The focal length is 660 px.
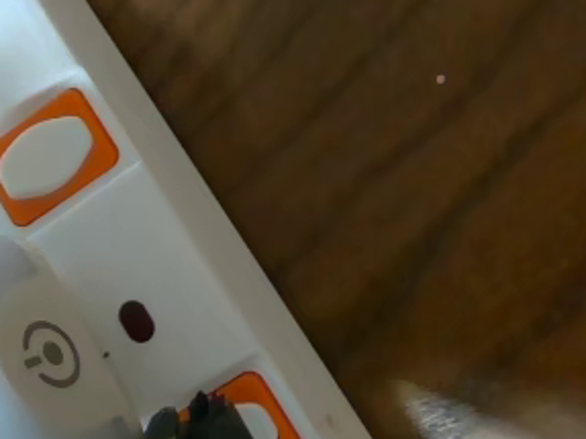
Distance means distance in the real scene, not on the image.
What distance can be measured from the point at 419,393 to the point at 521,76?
0.05 m

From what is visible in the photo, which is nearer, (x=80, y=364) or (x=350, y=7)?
(x=80, y=364)

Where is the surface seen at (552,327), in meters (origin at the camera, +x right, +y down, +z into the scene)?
(0.038, 0.016, 0.107)

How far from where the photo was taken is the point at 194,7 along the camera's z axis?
0.12 meters

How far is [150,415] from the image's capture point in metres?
0.10

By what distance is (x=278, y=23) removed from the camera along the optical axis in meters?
0.12

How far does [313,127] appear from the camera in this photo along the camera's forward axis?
0.12m

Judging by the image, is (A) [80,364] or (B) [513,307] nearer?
(A) [80,364]

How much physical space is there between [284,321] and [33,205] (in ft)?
0.15

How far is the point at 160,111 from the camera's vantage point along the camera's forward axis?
0.404 ft

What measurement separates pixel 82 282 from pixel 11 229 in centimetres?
1.6

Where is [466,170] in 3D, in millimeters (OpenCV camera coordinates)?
(26, -8, 108)

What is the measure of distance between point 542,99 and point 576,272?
2.6cm

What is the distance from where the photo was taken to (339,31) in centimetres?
11.1

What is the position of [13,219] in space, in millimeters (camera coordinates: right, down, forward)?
(-47, 0, 106)

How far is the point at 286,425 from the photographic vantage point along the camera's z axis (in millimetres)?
102

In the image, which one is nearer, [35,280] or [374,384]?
[35,280]

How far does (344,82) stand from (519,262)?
39 mm

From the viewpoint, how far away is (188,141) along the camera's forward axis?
12.2 centimetres

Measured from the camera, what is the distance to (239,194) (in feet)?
0.40
